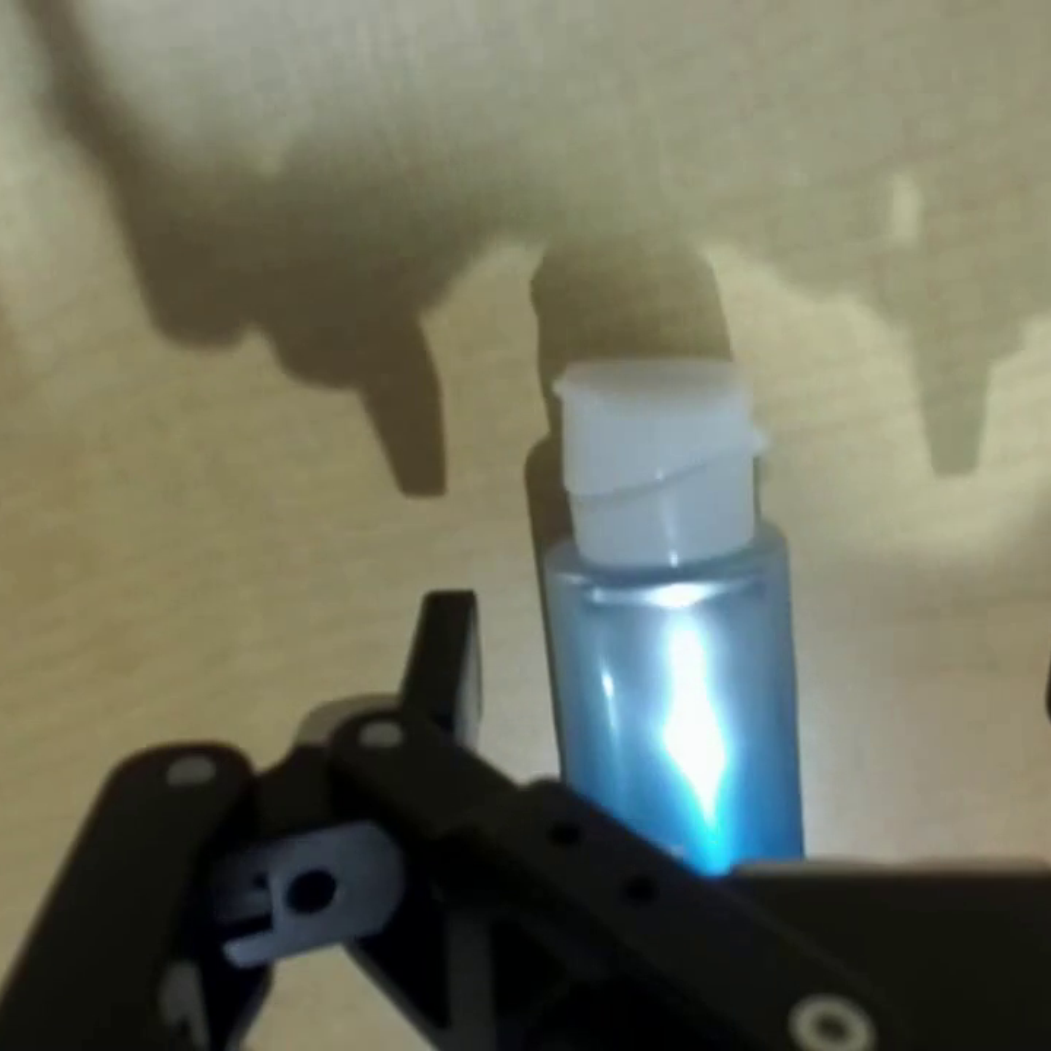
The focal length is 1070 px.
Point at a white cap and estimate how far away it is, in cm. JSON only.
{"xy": [660, 435], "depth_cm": 16.5}
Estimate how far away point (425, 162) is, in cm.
17.4
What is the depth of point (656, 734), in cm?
17.2
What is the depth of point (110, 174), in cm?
17.2
